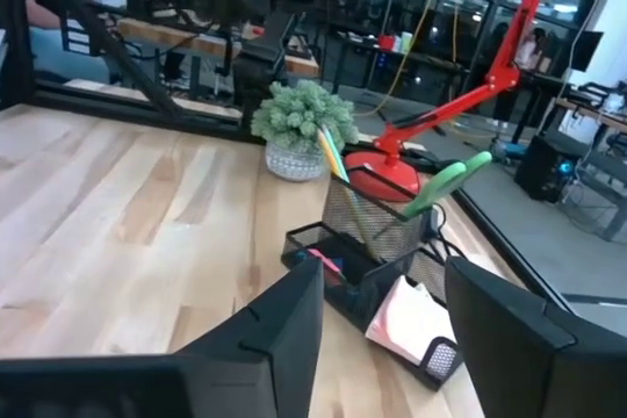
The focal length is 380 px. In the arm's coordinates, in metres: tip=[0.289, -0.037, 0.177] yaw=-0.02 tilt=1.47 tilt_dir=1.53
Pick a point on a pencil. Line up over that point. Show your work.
Pencil: pixel (333, 153)
Spot straight below the gripper: below the picture
Error right in the picture ≈ -0.020 m
Error up in the picture ≈ 0.289 m
Picture right, in the arm's axes = (cos(yaw), sin(yaw)) = (cos(-0.02), sin(-0.02)) = (1.000, -0.020)
Picture up, in the arm's axes = (-sin(yaw), cos(yaw)) = (0.020, 1.000)
Move = error right × picture right + error up × picture up = -0.020 × (1.000, -0.020) + 0.289 × (0.020, 1.000) = (-0.014, 0.289) m
Target = tip + move = (0.289, -0.037) + (-0.014, 0.289) = (0.275, 0.252) m
Distance to move = √((-0.014)² + 0.289²) = 0.289 m
Lined up to begin with (within 0.02 m)? 0.289 ≥ 0.02, so no
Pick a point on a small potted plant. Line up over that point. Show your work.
Small potted plant: pixel (301, 125)
Spot straight below the gripper: below the picture
Error right in the picture ≈ -0.069 m
Error up in the picture ≈ 0.419 m
Picture right, in the arm's axes = (cos(yaw), sin(yaw)) = (cos(-0.02), sin(-0.02)) = (1.000, -0.020)
Picture up, in the arm's axes = (-sin(yaw), cos(yaw)) = (0.020, 1.000)
Move = error right × picture right + error up × picture up = -0.069 × (1.000, -0.020) + 0.419 × (0.020, 1.000) = (-0.061, 0.420) m
Target = tip + move = (0.289, -0.037) + (-0.061, 0.420) = (0.228, 0.383) m
Distance to move = √((-0.061)² + 0.420²) = 0.424 m
Lined up to begin with (within 0.02 m)? 0.424 ≥ 0.02, so no
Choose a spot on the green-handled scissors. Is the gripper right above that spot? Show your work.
Green-handled scissors: pixel (445, 184)
Spot straight below the gripper: below the picture
Error right in the picture ≈ 0.078 m
Error up in the picture ≈ 0.211 m
Picture right, in the arm's axes = (cos(yaw), sin(yaw)) = (cos(-0.02), sin(-0.02)) = (1.000, -0.020)
Picture up, in the arm's axes = (-sin(yaw), cos(yaw)) = (0.020, 1.000)
Move = error right × picture right + error up × picture up = 0.078 × (1.000, -0.020) + 0.211 × (0.020, 1.000) = (0.082, 0.209) m
Target = tip + move = (0.289, -0.037) + (0.082, 0.209) = (0.371, 0.172) m
Distance to move = √(0.082² + 0.209²) = 0.225 m
Lined up (within 0.02 m)? 0.225 ≥ 0.02, so no
